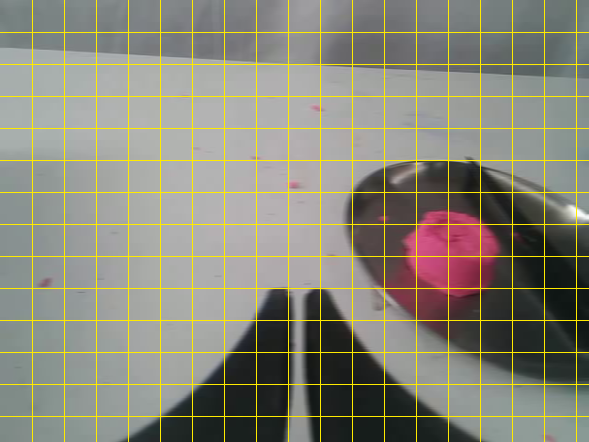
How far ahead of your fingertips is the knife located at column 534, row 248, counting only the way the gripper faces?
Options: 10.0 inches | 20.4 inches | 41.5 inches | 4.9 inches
10.0 inches

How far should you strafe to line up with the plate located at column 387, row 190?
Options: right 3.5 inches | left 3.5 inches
right 3.5 inches

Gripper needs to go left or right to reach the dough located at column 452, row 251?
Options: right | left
right

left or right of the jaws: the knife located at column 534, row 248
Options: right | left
right

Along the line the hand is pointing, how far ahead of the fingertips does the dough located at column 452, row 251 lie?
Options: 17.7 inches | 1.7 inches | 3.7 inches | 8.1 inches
8.1 inches

